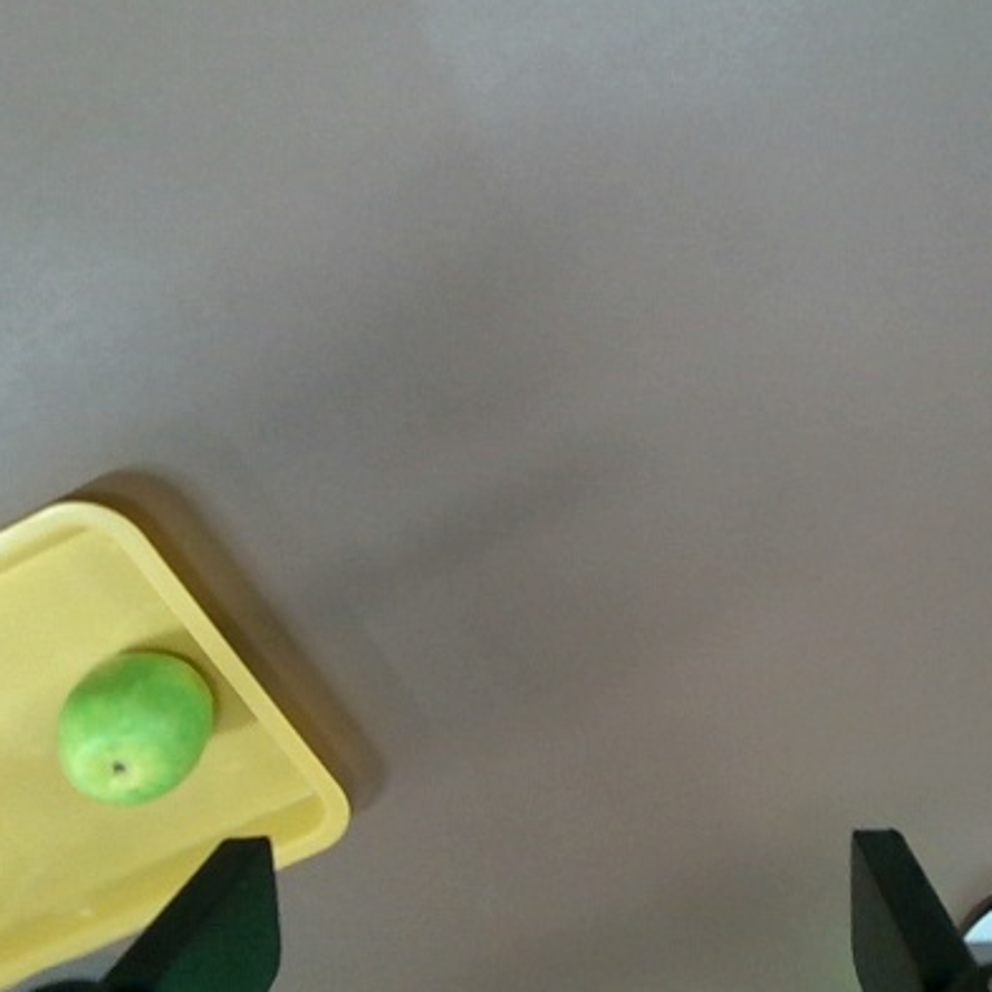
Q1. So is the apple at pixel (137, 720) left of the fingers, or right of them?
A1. Left

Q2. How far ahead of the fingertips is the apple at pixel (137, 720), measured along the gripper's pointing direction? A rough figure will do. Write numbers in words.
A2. Fourteen inches

